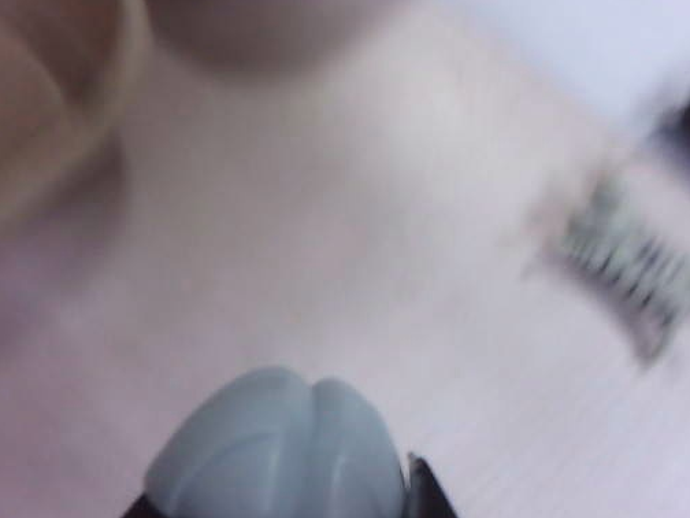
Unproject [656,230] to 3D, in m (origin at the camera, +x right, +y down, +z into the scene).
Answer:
(0.105, -0.010, 0.208)

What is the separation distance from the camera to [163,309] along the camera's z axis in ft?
0.625

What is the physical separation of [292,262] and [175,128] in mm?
57

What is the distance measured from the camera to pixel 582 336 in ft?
0.659

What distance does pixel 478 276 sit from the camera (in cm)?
20.1

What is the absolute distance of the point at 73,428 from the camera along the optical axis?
0.183m

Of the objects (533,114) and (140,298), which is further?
(533,114)

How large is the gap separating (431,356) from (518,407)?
0.031 m

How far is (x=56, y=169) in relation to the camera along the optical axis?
0.192 m

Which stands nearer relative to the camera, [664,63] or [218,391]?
[218,391]

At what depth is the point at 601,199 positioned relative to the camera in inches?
8.20

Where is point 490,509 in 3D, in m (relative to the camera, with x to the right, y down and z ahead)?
(0.044, 0.075, 0.190)

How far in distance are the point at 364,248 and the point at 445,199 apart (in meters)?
0.032

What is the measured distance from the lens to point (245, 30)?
0.674 ft

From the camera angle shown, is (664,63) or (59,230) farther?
(664,63)

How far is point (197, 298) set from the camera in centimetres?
19.2

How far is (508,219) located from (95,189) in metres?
0.132

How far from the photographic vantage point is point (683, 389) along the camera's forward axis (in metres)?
0.201

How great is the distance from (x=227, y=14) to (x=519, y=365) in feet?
0.489

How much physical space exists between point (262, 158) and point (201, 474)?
130 millimetres

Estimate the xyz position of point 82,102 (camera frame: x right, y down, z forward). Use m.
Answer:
(-0.082, -0.049, 0.195)
